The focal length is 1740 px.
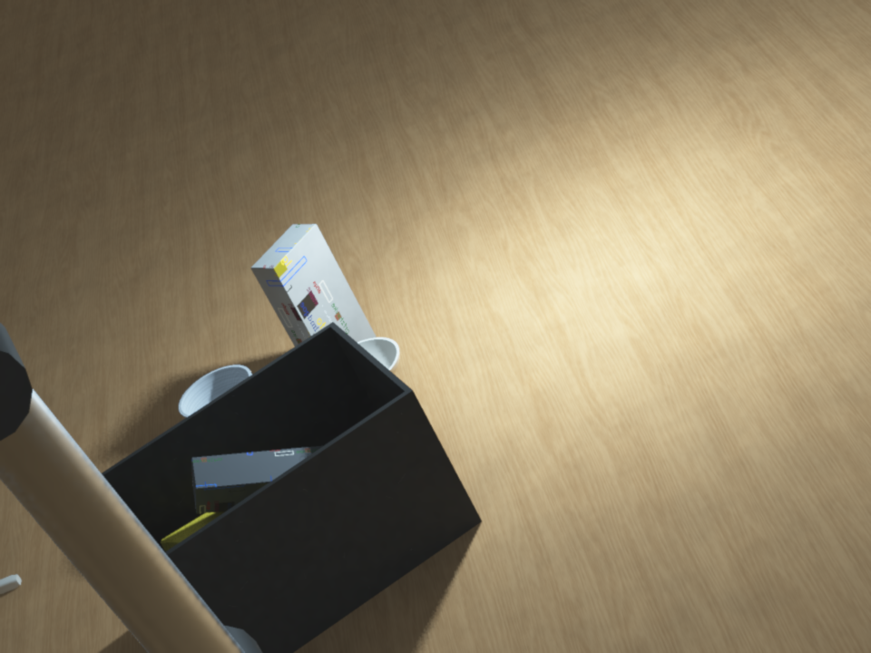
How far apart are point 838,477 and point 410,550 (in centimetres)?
41.4

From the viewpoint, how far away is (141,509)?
69.51 inches

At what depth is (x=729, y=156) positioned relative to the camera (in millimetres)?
2089

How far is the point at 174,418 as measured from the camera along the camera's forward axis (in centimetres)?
212.6

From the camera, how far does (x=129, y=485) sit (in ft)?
5.74

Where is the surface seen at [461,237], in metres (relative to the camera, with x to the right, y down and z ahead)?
(0.033, -0.113, 2.201)

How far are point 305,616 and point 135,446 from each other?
52.8 cm

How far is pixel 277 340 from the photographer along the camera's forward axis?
2180 millimetres

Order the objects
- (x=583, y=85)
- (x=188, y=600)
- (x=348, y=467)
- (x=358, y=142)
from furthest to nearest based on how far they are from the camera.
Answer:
1. (x=358, y=142)
2. (x=583, y=85)
3. (x=348, y=467)
4. (x=188, y=600)

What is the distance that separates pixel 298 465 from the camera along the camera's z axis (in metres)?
1.60

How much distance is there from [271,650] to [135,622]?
36.5 cm

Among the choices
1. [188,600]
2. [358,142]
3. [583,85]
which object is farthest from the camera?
[358,142]

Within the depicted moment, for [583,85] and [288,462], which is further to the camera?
[583,85]

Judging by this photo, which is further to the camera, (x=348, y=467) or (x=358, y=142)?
(x=358, y=142)

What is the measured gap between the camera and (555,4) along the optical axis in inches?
105.56

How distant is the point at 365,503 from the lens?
164.5 centimetres

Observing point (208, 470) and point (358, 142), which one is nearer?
point (208, 470)

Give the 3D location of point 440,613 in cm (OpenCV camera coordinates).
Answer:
(0.5, 26.8, 162.3)

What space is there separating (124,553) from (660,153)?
1.09m

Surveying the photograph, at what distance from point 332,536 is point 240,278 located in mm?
785

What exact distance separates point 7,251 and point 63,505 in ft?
5.30

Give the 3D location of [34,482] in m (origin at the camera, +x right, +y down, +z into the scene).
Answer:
(-0.283, 0.110, 1.229)

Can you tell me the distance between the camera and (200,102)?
297.3 centimetres
